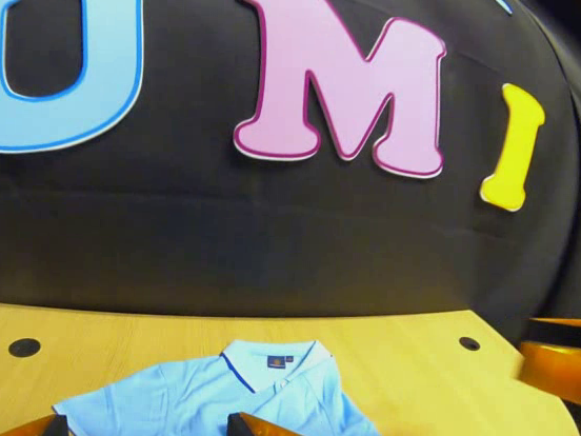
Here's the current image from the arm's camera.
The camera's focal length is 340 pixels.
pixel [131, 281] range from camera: 485 millimeters
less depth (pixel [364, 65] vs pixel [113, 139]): pixel [113, 139]
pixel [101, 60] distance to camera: 328 millimeters
